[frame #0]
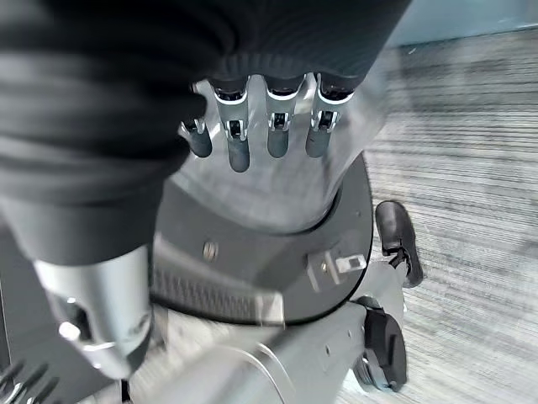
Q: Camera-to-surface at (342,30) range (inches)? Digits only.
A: 3.0
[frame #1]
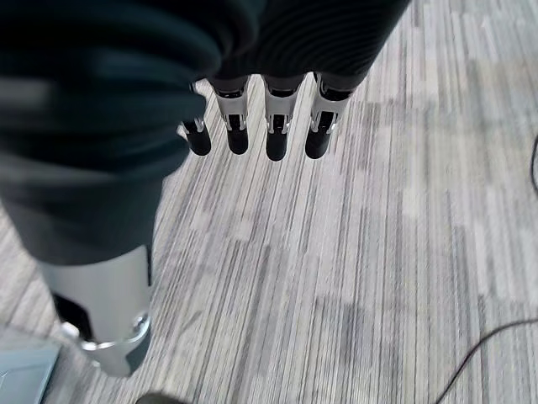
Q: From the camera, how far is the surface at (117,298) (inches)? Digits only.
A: 2.8
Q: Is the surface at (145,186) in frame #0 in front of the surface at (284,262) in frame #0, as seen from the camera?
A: yes
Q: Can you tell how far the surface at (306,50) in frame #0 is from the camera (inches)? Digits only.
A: 3.1
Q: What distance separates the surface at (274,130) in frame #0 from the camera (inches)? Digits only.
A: 6.6
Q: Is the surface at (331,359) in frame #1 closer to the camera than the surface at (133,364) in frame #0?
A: no
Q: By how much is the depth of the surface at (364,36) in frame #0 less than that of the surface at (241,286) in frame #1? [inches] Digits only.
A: 18.0
